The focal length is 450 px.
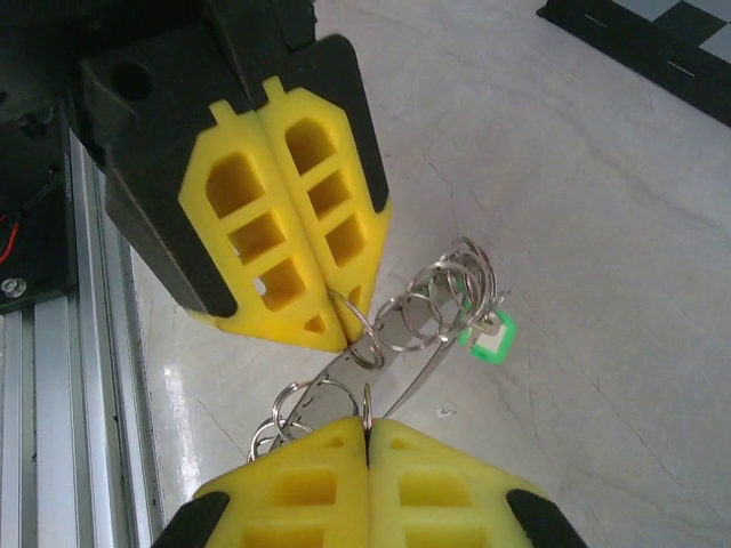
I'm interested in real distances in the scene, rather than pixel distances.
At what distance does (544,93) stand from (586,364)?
9.11 inches

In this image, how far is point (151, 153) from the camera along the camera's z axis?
0.235 feet

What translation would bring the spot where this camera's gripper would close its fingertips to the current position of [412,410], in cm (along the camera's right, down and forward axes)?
(2.9, 4.3, 16.7)

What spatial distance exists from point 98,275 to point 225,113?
0.911 feet

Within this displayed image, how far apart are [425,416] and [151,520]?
16.1 cm

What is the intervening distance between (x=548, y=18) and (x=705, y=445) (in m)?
0.37

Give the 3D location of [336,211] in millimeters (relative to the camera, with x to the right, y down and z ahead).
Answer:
(-5, -14, 99)

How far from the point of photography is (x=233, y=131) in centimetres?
7.9

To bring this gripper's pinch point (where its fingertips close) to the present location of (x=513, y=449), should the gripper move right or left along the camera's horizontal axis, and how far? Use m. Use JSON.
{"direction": "right", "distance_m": 0.084}

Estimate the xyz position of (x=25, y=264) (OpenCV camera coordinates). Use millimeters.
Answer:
(-228, -8, 302)

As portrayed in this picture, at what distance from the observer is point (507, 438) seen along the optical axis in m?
0.25

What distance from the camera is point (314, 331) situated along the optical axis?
4.11 inches

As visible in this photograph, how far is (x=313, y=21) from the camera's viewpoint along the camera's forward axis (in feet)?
0.28

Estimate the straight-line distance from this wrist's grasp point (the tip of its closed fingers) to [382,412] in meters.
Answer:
0.17

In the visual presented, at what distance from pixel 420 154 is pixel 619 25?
0.20 meters

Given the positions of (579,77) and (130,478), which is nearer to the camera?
(130,478)

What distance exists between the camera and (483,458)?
24.7 centimetres

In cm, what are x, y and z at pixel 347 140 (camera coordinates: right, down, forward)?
(-0.3, -2.9, 9.5)

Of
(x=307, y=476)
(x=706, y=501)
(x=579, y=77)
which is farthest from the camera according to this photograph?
(x=579, y=77)

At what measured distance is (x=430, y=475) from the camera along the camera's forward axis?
7.1 centimetres

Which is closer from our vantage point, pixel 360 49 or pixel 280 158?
pixel 280 158

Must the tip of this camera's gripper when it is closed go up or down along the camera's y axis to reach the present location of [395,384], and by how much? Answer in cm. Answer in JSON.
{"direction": "down", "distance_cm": 3.0}

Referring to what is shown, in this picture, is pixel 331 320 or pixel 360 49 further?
pixel 360 49

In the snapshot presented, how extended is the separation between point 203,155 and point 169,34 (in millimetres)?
20

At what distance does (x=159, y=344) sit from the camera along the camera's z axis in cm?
28.4

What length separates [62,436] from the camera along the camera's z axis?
261 mm

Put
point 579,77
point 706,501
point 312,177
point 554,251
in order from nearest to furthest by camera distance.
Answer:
1. point 312,177
2. point 706,501
3. point 554,251
4. point 579,77
